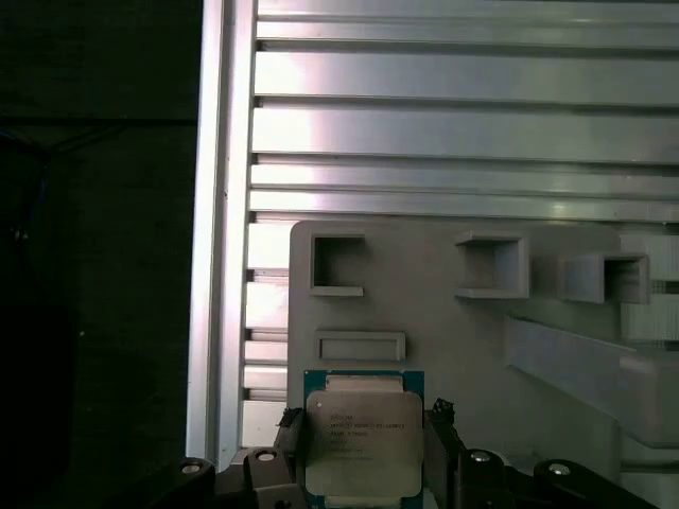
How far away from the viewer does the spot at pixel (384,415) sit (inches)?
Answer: approx. 6.0 in
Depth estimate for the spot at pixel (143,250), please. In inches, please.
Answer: approx. 44.6 in
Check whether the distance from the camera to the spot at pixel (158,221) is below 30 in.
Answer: no
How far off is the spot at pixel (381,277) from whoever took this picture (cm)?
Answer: approx. 27.7 cm
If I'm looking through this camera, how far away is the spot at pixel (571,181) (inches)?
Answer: approx. 11.1 in
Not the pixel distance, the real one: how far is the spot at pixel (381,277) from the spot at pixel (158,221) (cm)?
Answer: approx. 100.5 cm
